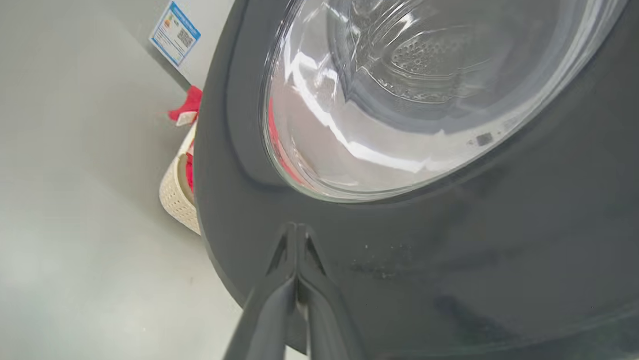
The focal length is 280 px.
### Say the depth of the spot at pixel (x=31, y=27).
roughly 449 mm

### Along the viewing direction, how far away is the spot at pixel (x=119, y=177)?
roughly 458 mm

### Estimate the distance from the camera to the spot at pixel (x=207, y=353).
roughly 441 mm

### how far the spot at pixel (x=55, y=244) from the spot at pixel (x=78, y=105)
roughly 244 mm

### Can you tell me whether the spot at pixel (x=55, y=244) or the spot at pixel (x=78, y=105) is closer to the camera?
the spot at pixel (x=55, y=244)

